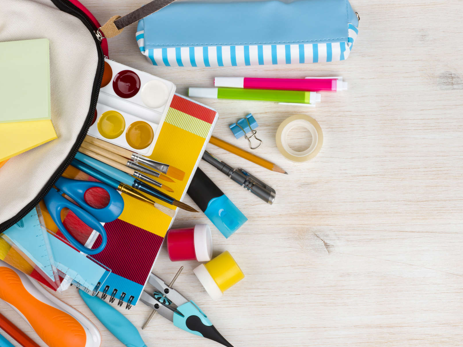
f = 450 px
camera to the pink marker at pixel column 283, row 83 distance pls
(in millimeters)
428
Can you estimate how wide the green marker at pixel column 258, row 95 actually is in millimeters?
10
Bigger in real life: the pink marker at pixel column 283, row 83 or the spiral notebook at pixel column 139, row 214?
spiral notebook
